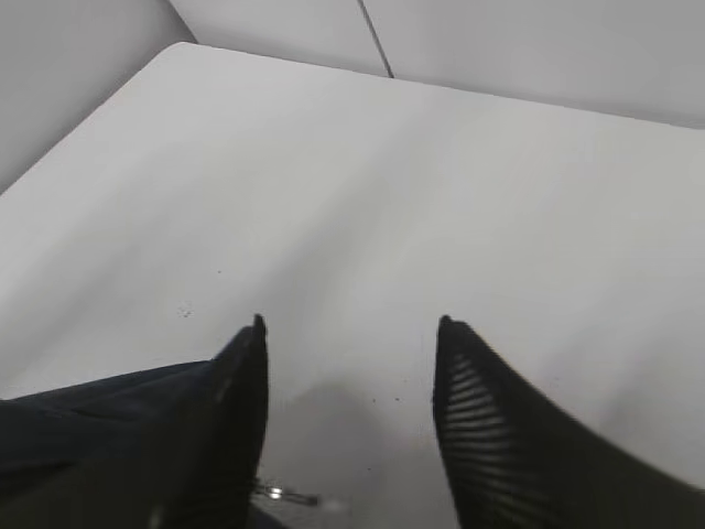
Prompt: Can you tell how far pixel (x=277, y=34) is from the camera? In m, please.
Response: 0.543 m

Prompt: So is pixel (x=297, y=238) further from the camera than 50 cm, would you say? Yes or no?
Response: No

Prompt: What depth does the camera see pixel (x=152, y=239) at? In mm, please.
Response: 452 mm

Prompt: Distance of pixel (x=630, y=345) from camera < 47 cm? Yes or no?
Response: Yes

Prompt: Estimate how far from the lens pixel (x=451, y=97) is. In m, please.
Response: 0.390 m

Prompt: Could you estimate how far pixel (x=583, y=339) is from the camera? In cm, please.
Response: 24.3 cm

